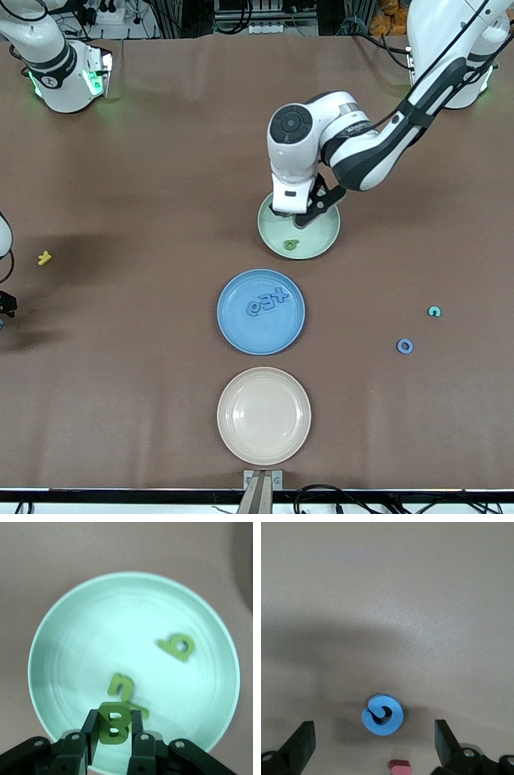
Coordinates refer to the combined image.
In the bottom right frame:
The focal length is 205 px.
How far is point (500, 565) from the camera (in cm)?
16.8
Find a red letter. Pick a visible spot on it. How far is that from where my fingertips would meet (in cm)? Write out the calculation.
Where the fingertips would meet: at (375, 723), depth ≈ 16.4 cm
Red letter: at (401, 765), depth ≈ 16.5 cm
Forward = object depth - fingertip depth = 16.5 - 16.4 = 0.1 cm
Right of the fingertips ≈ 2.1 cm
Down from the fingertips ≈ 3.5 cm
Straight-line distance = √(forward² + right² + down²) = √(0.1² + 2.1² + 3.5²) = 4.1 cm
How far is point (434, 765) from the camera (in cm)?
17.4
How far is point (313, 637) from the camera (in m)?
0.16
